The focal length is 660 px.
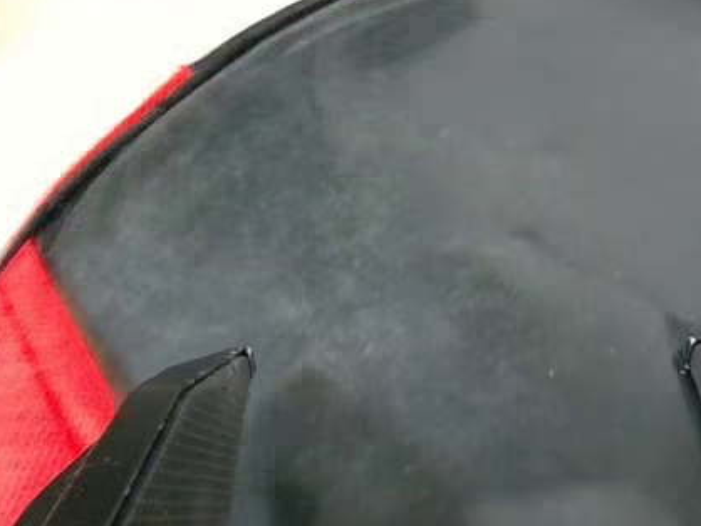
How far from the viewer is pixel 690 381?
99 mm

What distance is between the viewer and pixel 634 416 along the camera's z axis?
0.10 metres

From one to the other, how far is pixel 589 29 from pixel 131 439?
0.13 metres

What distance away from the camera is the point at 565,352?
109mm

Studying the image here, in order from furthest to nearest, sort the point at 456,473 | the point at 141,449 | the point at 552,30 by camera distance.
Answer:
the point at 552,30, the point at 456,473, the point at 141,449

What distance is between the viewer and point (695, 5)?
0.14 m

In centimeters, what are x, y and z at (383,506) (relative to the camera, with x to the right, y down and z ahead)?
(0.6, 4.1, 10.7)

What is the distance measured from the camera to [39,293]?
0.14 meters

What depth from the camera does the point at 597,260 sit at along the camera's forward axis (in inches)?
4.38

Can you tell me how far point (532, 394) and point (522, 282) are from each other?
0.87 inches

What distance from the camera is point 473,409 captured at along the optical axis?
0.362ft

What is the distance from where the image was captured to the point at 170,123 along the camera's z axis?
0.16 metres

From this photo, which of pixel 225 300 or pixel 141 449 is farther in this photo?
pixel 225 300

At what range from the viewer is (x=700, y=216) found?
0.367 feet

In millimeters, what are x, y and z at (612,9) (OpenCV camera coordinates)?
(59, -57, 147)

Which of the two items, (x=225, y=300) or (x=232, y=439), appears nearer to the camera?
(x=232, y=439)

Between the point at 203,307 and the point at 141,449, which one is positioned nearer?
the point at 141,449

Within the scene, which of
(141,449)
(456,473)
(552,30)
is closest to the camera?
(141,449)

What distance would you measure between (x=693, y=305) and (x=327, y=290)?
0.07 m

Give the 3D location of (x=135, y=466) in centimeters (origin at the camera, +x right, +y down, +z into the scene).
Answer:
(-2.2, 2.1, 6.9)

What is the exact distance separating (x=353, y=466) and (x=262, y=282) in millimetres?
40

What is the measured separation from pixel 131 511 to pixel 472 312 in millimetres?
72
